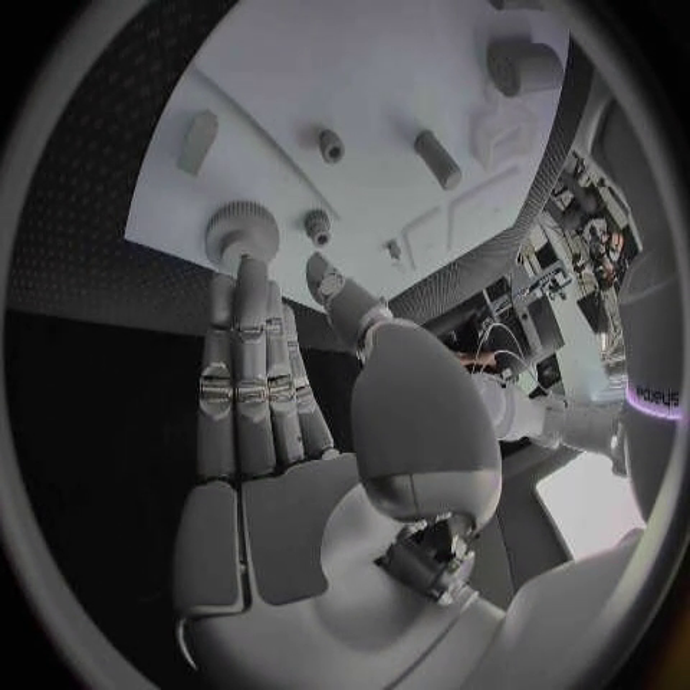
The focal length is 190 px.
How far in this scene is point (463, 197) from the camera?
174mm

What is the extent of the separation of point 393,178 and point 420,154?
30mm

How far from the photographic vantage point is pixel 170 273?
5.22 inches

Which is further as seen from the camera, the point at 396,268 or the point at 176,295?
the point at 396,268

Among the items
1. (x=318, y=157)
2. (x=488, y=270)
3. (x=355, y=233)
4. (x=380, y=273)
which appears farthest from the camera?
(x=488, y=270)

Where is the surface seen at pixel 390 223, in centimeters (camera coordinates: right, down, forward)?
(5.3, -10.3, 18.6)

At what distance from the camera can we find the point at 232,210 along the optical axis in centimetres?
11.1

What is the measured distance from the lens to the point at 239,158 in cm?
8.7

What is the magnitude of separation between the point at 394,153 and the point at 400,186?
3.4 cm

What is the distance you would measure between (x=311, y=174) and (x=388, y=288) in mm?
252

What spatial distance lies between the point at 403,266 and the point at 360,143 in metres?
0.20

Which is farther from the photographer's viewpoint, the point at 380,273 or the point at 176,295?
the point at 380,273

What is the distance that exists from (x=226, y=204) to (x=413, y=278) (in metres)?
0.31

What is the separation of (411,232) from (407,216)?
0.03m

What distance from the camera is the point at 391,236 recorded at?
21.0 cm

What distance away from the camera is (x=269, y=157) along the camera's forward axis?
9.5 cm

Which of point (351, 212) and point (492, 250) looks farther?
point (492, 250)

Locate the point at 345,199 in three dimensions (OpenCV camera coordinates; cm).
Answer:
(0.4, -9.1, 13.4)

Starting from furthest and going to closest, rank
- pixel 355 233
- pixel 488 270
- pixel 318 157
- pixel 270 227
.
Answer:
pixel 488 270 > pixel 355 233 > pixel 270 227 > pixel 318 157

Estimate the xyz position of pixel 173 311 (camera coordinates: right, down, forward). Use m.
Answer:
(-0.191, -0.030, 0.170)

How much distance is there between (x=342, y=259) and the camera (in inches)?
8.58

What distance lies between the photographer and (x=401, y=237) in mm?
218

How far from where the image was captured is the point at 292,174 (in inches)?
4.40
